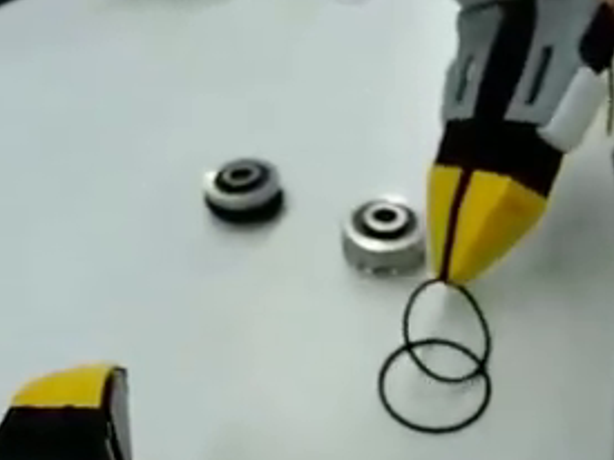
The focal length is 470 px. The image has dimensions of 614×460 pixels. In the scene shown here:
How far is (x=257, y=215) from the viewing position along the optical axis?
248 millimetres

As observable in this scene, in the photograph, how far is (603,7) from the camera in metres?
0.139

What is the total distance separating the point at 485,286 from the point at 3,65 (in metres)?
0.619

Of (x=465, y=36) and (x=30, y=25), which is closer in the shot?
(x=465, y=36)

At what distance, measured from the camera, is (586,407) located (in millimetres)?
155

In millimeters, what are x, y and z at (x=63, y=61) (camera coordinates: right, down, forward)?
(-298, -186, 490)

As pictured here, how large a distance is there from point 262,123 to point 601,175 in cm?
24.0

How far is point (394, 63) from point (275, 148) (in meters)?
0.173

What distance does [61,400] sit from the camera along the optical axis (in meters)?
0.090

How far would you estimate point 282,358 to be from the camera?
7.54 inches

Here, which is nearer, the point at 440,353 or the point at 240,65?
the point at 440,353

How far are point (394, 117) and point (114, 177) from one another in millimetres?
202

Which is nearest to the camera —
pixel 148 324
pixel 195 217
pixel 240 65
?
pixel 148 324

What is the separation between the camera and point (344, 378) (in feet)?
0.596

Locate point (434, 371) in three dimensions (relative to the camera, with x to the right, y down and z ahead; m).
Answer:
(0.049, 0.058, 0.180)

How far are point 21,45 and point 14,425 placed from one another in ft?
2.224

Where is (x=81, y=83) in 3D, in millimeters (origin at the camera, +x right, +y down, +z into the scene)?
(-235, -138, 429)

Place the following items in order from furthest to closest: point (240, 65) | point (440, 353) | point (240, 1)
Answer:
point (240, 1) → point (240, 65) → point (440, 353)

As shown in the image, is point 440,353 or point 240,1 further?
point 240,1

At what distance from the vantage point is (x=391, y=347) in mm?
191

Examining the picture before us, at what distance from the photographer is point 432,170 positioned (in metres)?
0.200

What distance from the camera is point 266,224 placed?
0.835 feet

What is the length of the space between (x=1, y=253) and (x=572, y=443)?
303 mm
